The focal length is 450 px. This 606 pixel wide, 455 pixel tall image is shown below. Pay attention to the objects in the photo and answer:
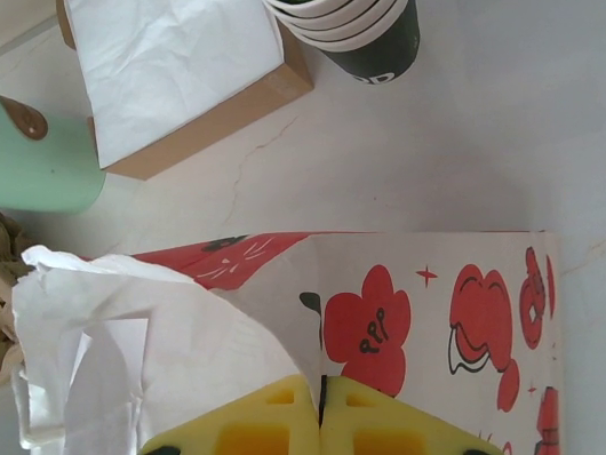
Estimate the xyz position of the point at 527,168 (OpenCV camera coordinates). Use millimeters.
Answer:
(166, -44, 328)

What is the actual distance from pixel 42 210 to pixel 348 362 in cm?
48.0

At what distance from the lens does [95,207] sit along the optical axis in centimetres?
50.1

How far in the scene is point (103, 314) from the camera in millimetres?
162

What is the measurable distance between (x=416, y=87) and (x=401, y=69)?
21 millimetres

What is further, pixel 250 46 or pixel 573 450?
pixel 250 46

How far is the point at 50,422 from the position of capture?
16.0 centimetres

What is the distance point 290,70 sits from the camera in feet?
1.202

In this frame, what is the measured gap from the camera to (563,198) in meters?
0.317

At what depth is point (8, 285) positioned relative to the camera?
41.5cm

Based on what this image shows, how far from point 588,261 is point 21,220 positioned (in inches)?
23.39

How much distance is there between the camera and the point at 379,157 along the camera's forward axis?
1.229 feet

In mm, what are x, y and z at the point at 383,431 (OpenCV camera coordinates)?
(13, 32, 70)

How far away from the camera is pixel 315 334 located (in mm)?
89

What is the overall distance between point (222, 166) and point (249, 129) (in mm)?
44

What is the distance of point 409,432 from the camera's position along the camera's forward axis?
6.9 centimetres

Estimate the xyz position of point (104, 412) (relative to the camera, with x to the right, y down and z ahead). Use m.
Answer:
(-0.073, 0.068, 0.165)

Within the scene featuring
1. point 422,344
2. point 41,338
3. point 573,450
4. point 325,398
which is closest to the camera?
point 325,398

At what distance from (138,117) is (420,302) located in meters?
0.365

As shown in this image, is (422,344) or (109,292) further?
(109,292)

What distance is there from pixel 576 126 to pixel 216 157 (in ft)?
1.006

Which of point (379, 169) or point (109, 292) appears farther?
point (379, 169)

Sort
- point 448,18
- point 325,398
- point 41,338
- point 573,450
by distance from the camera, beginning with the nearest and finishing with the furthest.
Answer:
point 325,398 < point 41,338 < point 573,450 < point 448,18
